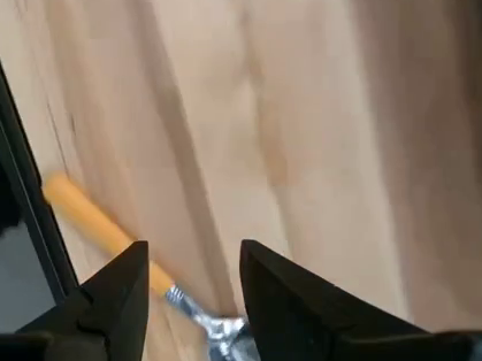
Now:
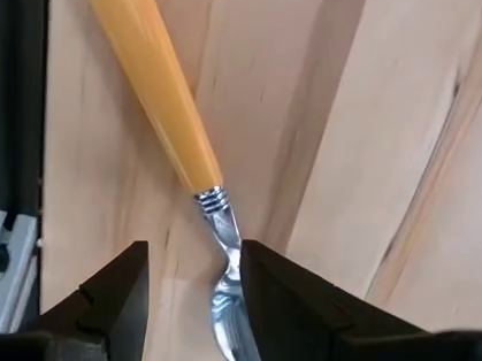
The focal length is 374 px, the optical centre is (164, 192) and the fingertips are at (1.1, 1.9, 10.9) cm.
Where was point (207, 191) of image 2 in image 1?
[169, 290]
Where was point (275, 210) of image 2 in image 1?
[218, 288]
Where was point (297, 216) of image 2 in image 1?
[232, 287]
